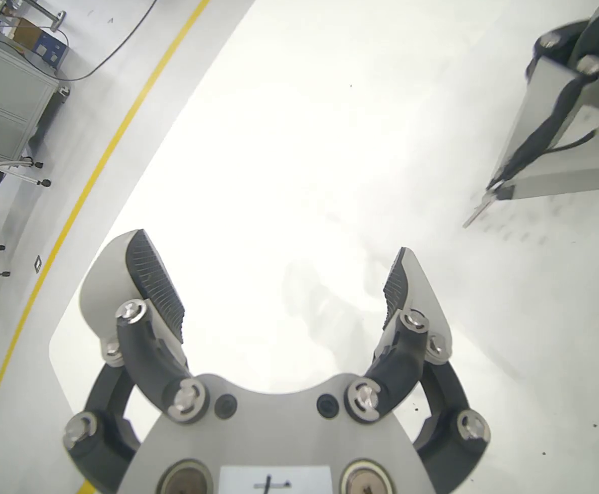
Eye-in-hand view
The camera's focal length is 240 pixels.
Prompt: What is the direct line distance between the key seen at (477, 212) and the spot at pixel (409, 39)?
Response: The 3D distance between the key seen at (477, 212) and the spot at pixel (409, 39) comes to 7.1 in.

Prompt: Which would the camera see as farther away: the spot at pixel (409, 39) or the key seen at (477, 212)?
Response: Between the spot at pixel (409, 39) and the key seen at (477, 212), the one lying at greater depth is the spot at pixel (409, 39).

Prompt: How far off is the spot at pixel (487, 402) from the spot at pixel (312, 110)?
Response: The distance of the spot at pixel (312, 110) from the spot at pixel (487, 402) is about 11.8 in.

